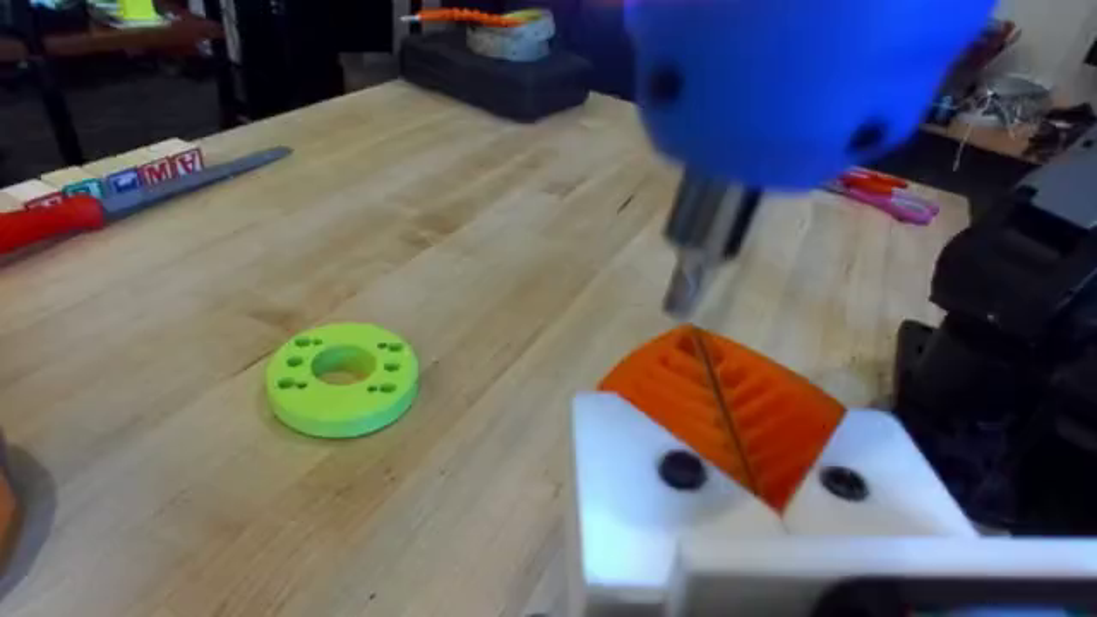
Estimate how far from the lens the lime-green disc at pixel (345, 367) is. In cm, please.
Approximately 40.2 cm.
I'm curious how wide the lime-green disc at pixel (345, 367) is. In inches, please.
Best guess: 3.4 in.
